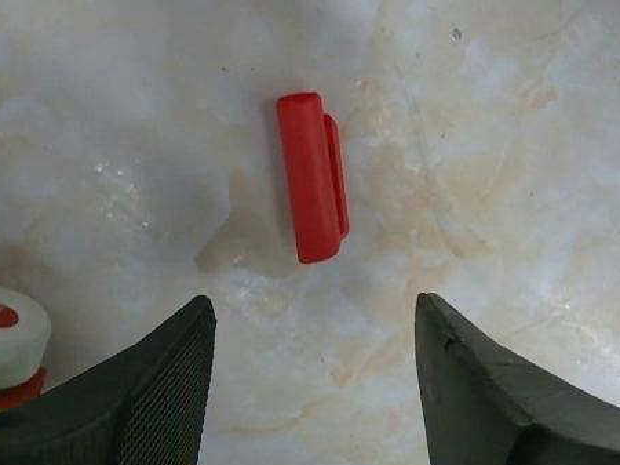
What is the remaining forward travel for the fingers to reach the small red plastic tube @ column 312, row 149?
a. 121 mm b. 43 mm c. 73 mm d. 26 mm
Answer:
d
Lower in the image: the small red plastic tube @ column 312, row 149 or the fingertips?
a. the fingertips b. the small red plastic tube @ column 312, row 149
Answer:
a
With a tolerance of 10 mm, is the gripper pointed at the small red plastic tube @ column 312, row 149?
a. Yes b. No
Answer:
b
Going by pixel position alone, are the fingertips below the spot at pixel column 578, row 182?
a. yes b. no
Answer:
a
